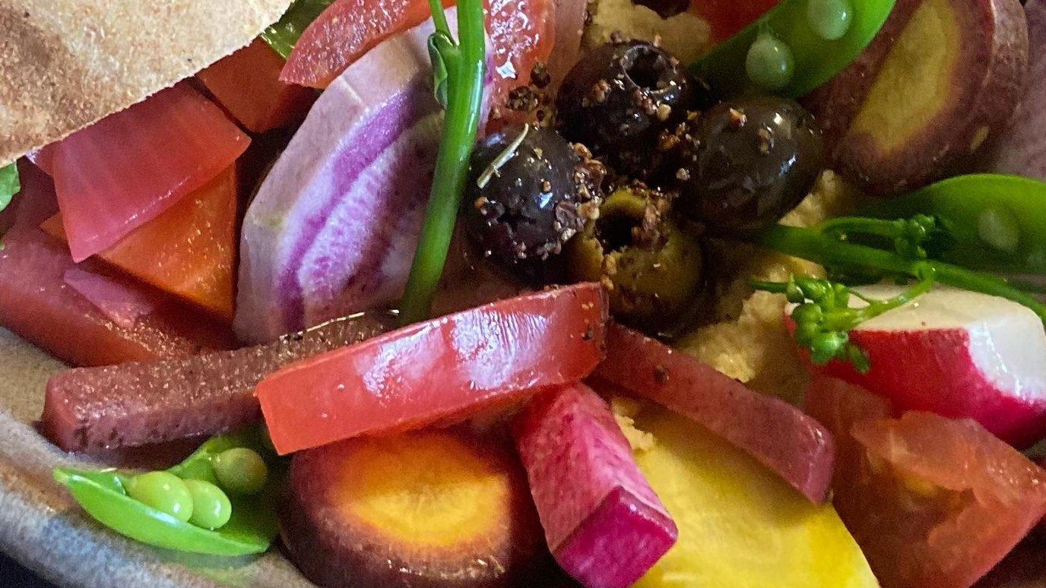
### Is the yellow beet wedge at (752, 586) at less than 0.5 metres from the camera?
yes

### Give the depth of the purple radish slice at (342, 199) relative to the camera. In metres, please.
About 0.309 metres from the camera.

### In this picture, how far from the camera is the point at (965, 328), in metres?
It's roughly 0.280 metres from the lens.

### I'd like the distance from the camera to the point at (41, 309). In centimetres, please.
30.9 centimetres, roughly.

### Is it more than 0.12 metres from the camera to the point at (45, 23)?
yes

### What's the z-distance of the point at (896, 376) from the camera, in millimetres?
The camera is 287 millimetres from the point at (896, 376).

